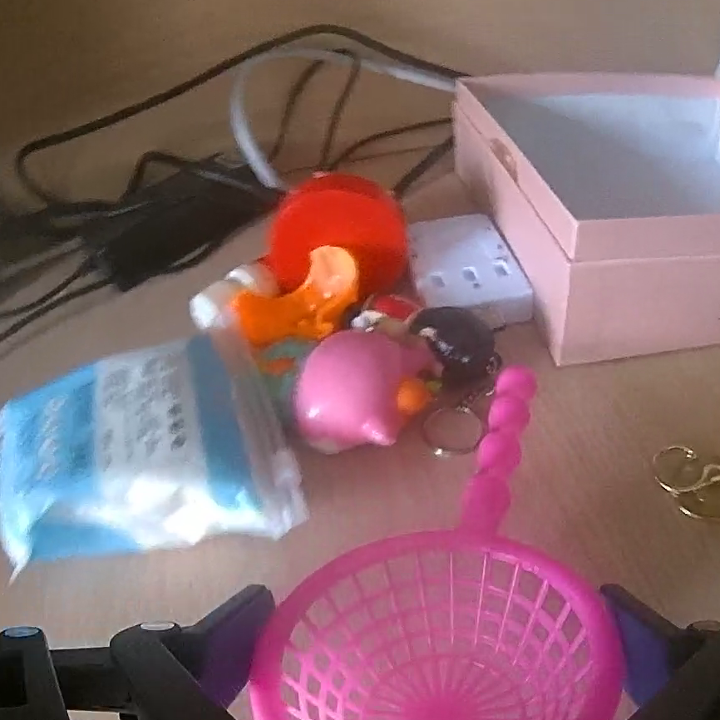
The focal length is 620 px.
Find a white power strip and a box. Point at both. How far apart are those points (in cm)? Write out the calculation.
White power strip: pixel (469, 269), depth ≈ 27.6 cm
Box: pixel (718, 286), depth ≈ 23.3 cm
Gap in the image plane ≈ 10.3 cm
Depth gap = 27.6 − 23.3 = 4.3 cm
Distance = √(gap in the image plane² + depth gap²) = √(10.3² + 4.3²) = 11.2 cm
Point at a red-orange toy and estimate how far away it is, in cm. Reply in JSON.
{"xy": [336, 236], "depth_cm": 26.0}
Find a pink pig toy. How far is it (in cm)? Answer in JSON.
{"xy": [352, 394], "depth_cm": 21.2}
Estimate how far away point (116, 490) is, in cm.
17.9
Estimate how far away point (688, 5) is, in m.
0.35
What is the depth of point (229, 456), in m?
0.20
